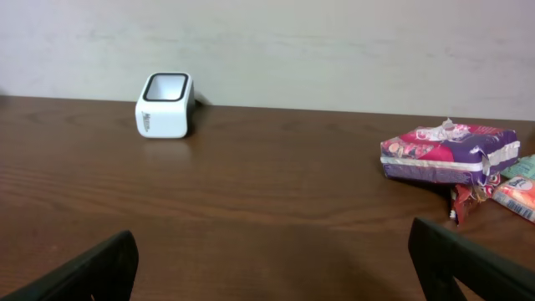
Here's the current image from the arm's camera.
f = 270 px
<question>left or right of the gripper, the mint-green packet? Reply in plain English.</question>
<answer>Confirmed: right.</answer>
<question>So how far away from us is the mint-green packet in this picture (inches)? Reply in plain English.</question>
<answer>It's 14.2 inches away.</answer>
